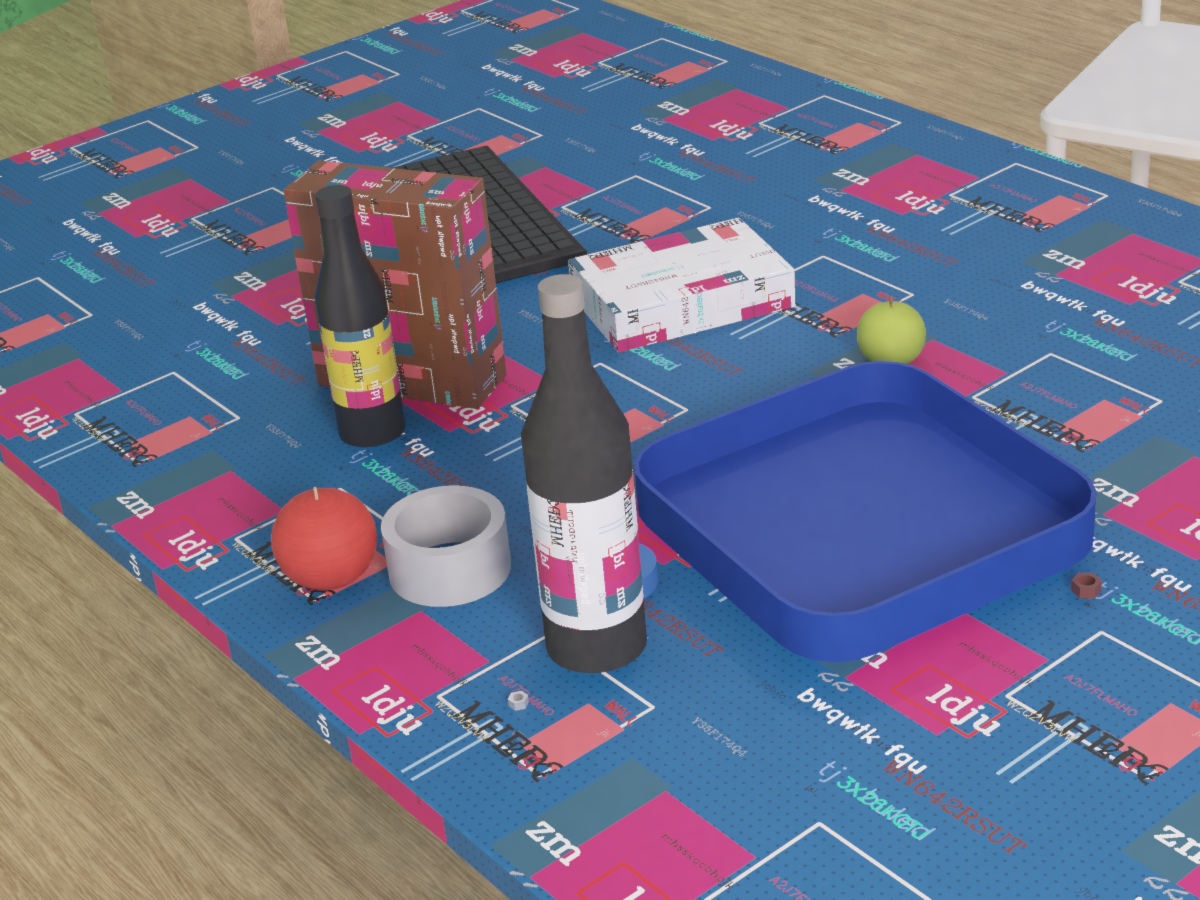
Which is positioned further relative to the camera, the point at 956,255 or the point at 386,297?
the point at 956,255

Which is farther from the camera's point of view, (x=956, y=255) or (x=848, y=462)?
(x=956, y=255)

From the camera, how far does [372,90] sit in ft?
8.149

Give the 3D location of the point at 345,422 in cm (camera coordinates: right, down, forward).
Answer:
(-22.2, -2.4, 177.3)

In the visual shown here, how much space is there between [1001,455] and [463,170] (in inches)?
31.28

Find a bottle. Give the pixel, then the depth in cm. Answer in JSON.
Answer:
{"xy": [581, 498], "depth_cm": 140.5}

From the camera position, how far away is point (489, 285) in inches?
70.99

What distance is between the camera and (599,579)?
1.443 metres

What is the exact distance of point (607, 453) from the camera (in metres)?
1.393

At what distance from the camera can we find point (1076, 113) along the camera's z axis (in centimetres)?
286.8

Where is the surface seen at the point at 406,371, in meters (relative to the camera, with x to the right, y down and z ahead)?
(-0.174, -0.071, 1.827)

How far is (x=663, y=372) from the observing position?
184.8cm

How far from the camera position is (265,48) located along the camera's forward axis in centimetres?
339.8

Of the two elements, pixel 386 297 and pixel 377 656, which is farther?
pixel 386 297

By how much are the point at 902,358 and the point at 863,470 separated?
161mm

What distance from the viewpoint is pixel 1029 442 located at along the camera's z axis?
5.336 feet

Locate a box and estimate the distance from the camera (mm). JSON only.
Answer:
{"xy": [416, 272], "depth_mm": 1763}

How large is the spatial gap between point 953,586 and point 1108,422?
1.018ft

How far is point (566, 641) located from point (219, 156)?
1078 mm
